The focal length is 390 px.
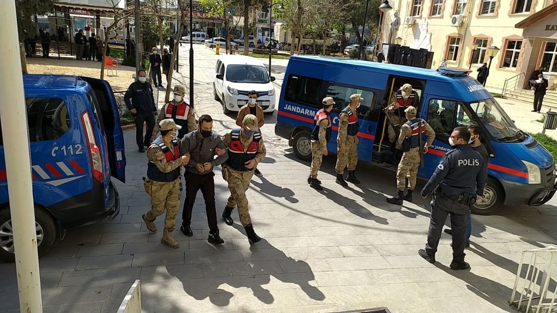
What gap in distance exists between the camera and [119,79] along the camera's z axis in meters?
17.5

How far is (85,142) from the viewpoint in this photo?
4461mm

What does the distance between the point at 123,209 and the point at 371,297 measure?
153 inches

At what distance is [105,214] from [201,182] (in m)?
1.23

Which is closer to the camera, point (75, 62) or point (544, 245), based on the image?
point (544, 245)

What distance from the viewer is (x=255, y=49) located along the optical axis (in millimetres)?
40406

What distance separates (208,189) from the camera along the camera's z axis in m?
5.09

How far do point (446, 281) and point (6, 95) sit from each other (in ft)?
15.8

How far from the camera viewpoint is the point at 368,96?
783 cm

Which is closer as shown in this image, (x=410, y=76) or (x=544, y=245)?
(x=544, y=245)

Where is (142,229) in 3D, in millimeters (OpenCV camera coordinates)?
(-1899, 1022, 5477)

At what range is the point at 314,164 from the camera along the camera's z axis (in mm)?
7445

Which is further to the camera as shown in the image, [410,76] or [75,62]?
[75,62]

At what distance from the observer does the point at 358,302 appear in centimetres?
430

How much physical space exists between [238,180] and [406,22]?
3031 cm

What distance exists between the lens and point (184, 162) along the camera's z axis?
475cm

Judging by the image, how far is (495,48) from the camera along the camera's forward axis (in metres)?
19.6

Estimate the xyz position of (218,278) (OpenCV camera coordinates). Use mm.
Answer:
(-685, 1402, 4512)

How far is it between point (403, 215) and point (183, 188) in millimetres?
3872

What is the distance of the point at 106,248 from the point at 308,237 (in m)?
2.69

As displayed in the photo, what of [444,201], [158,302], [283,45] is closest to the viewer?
[158,302]

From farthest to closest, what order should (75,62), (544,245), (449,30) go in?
1. (449,30)
2. (75,62)
3. (544,245)

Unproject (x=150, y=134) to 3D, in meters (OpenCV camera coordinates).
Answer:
(-2.84, -0.49, 8.72)
